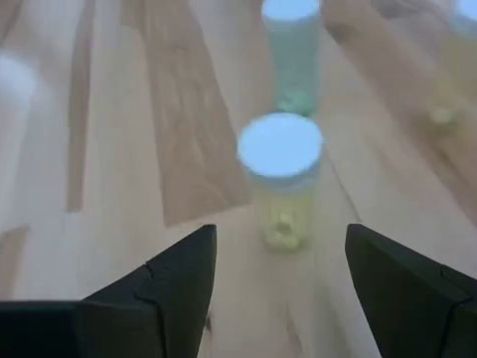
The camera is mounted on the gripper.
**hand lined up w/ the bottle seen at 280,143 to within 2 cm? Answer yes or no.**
no

